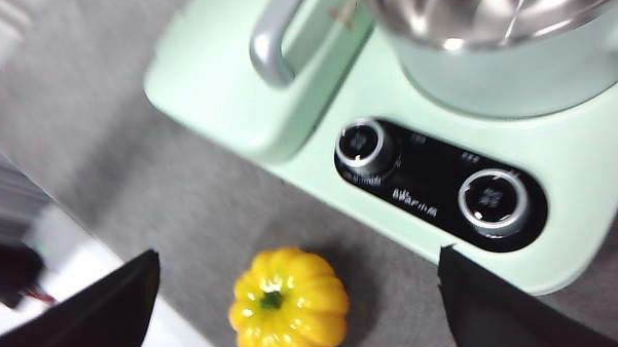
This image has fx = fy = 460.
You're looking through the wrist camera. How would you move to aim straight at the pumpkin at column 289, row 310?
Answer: left: 6 millimetres / down: 132 millimetres
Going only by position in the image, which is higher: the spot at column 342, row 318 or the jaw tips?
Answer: the jaw tips
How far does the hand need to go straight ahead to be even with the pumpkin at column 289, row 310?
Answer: 139 millimetres
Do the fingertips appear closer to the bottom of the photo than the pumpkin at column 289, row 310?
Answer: no
